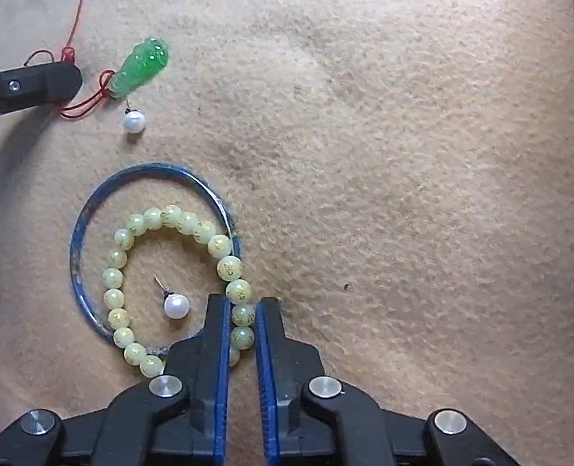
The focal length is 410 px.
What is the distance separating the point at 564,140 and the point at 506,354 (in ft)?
0.213

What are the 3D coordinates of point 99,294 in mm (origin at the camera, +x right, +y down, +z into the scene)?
(-70, 24, 143)

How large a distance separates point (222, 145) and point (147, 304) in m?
0.061

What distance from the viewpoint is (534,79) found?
0.349 feet

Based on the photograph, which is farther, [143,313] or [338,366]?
[143,313]

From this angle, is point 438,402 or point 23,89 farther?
point 23,89

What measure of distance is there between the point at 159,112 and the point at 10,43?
0.146 metres

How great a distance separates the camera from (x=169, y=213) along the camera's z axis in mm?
134

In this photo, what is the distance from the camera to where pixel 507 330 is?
0.103 m

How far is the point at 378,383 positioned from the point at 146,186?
103 millimetres

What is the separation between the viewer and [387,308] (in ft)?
0.374

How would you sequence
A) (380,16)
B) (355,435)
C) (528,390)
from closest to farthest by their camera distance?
(355,435) < (528,390) < (380,16)

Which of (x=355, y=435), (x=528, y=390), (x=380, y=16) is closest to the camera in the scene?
(x=355, y=435)

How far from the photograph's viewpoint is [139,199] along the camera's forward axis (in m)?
0.143

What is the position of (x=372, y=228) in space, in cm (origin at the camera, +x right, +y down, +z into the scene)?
(2.5, -0.1, 11.8)

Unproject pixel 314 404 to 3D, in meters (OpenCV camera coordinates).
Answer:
(0.006, 0.035, 0.078)

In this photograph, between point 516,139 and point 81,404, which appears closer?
point 516,139

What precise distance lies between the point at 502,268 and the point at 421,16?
0.277 feet

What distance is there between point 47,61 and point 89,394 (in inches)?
6.50

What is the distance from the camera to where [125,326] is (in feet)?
0.442

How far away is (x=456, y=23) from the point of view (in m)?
0.116

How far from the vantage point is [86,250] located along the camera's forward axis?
147 millimetres

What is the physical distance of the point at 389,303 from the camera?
11.4cm
